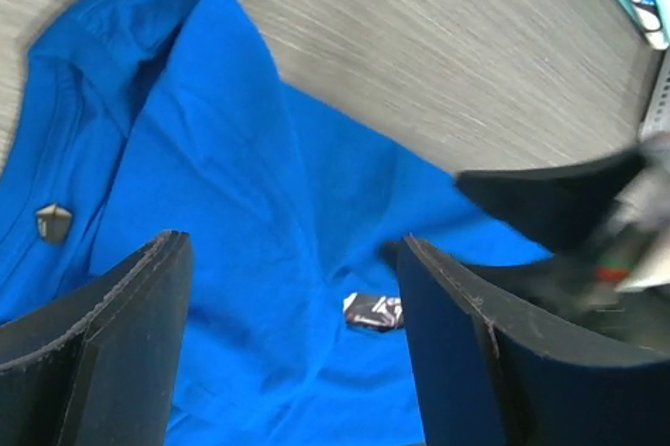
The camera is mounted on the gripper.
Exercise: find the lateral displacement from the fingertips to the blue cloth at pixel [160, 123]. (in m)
0.067 meters left
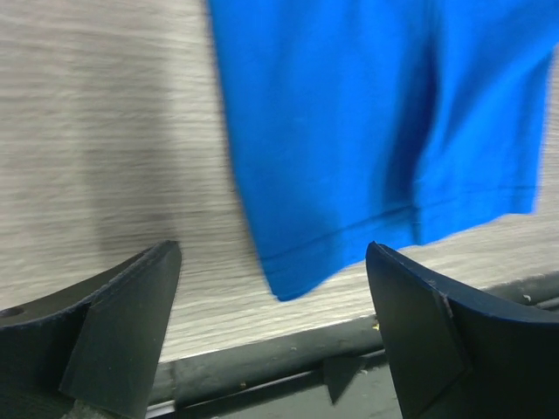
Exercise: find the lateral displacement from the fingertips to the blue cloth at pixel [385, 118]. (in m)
0.057 meters right
